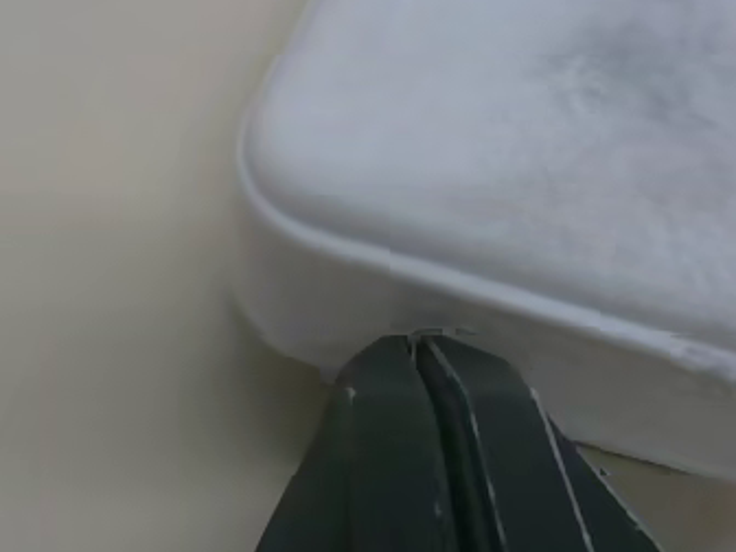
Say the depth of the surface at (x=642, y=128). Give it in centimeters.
10 cm
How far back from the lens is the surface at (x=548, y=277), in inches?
3 in
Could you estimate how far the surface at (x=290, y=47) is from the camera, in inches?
4 in
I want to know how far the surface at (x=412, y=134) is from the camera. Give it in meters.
0.10 m
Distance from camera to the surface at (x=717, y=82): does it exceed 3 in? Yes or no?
yes
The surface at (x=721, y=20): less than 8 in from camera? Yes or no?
yes
